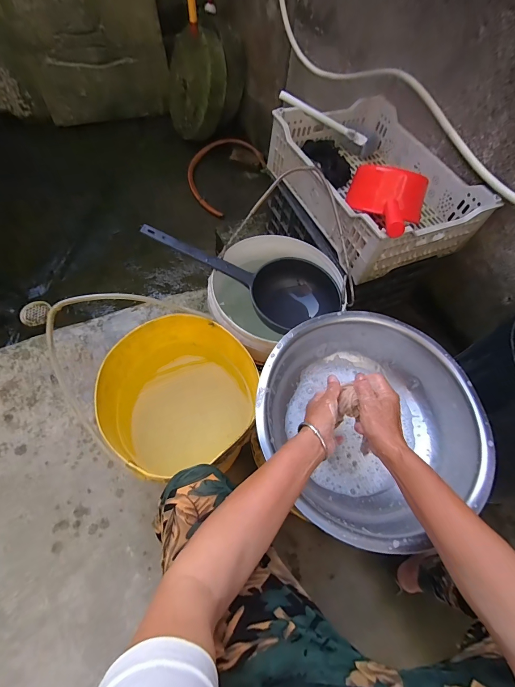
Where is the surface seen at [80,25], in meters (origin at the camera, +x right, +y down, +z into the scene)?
(-0.848, -1.524, 1.521)

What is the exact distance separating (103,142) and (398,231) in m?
1.848

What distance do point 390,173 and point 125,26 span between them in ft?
5.709

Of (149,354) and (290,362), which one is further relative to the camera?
(149,354)

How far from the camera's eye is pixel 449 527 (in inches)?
13.73

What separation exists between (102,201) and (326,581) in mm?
1825

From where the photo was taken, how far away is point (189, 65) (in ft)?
5.182

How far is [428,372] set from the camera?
0.569m

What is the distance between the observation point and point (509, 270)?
856mm

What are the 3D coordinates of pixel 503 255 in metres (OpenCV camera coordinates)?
(0.662, -0.236, 0.852)

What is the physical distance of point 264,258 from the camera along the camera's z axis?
79.1 cm

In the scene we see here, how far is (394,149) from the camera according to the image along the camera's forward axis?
1.006m

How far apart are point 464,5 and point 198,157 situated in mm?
1196

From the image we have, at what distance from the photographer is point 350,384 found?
0.488 m

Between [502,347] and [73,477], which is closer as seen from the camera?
[502,347]

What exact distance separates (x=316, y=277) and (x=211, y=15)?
1844 millimetres

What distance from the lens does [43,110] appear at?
173.7 centimetres

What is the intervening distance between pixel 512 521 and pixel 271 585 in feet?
2.864

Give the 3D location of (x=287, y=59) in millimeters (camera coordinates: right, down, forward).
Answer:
(122, -1165, 1300)

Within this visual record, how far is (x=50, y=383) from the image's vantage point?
920 millimetres

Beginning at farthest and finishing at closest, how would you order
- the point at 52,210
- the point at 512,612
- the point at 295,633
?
1. the point at 52,210
2. the point at 295,633
3. the point at 512,612

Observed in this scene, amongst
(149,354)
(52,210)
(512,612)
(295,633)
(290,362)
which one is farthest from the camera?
(52,210)

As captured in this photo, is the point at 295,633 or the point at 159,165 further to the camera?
the point at 159,165
